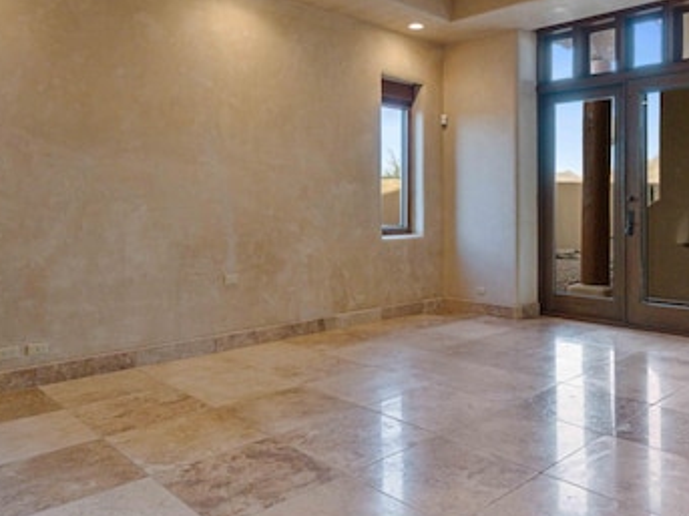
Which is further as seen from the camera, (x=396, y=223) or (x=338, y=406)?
(x=396, y=223)

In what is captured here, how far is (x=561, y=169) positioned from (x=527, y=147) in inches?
18.5

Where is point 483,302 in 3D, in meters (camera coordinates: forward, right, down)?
(6.66, 1.57, 0.48)

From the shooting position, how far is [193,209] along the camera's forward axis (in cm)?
502

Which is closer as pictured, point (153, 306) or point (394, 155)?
point (153, 306)

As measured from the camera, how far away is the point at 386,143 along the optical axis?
660cm

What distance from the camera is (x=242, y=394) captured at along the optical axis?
13.4 feet

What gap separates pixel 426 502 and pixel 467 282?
443 centimetres

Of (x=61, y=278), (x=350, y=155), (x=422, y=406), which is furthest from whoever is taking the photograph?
(x=350, y=155)

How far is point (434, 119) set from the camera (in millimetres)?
6794

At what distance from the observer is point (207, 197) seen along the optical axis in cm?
509

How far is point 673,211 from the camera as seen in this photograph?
5.71 m

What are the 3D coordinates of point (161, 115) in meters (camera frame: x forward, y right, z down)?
(4.77, -1.41, -1.13)

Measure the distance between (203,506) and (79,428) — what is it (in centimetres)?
129

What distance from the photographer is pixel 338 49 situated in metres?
5.83

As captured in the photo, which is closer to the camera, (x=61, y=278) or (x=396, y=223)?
(x=61, y=278)

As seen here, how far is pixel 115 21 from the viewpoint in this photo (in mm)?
4480

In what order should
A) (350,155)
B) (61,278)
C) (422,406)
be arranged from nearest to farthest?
(422,406), (61,278), (350,155)

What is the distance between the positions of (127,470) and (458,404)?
1.86m

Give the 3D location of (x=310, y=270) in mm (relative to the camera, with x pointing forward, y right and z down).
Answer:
(5804, -302, 95)

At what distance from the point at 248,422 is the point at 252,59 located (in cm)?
316

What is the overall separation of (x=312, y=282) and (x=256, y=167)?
1.23 m

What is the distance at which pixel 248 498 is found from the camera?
268 centimetres
